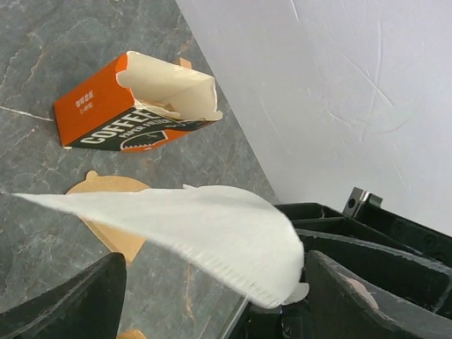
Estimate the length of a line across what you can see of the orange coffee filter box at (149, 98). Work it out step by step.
Real size ≈ 18.5 cm
Edges: (55, 117), (215, 85)
Size in the image = √((215 - 55)² + (117 - 85)²) = 163 px
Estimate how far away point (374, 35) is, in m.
0.58
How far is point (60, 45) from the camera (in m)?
0.45
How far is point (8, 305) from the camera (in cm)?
35.4
